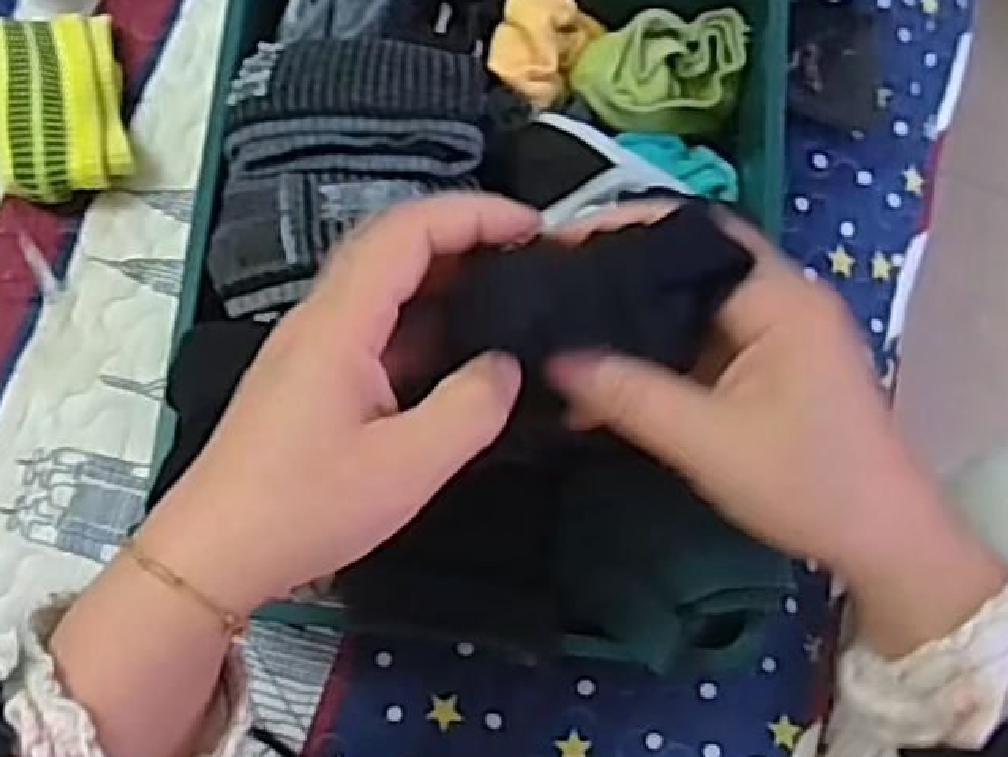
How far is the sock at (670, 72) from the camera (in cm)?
47.9
